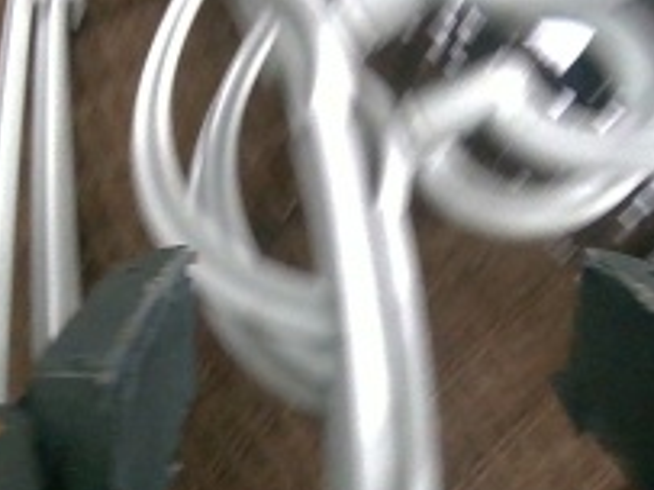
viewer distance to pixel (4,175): 25 centimeters
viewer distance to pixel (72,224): 24 centimeters
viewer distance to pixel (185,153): 26 centimeters
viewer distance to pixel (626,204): 22 centimeters
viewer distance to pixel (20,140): 25 centimeters
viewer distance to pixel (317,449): 23 centimeters
